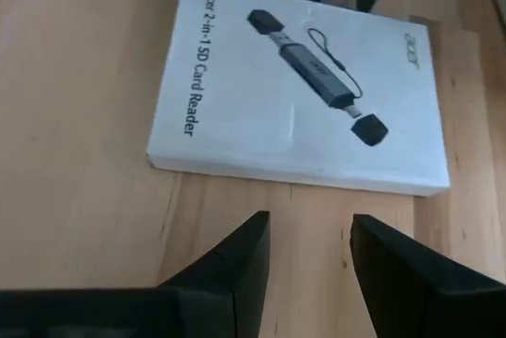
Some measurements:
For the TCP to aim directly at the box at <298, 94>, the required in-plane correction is 0.5 cm left and 4.1 cm up.
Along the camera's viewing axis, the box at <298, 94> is 11.9 cm out.
